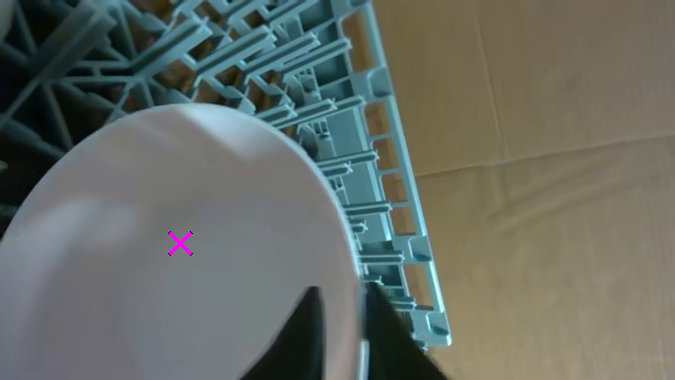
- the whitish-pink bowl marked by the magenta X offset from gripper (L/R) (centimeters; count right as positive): -6
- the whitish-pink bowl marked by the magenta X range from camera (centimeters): 13
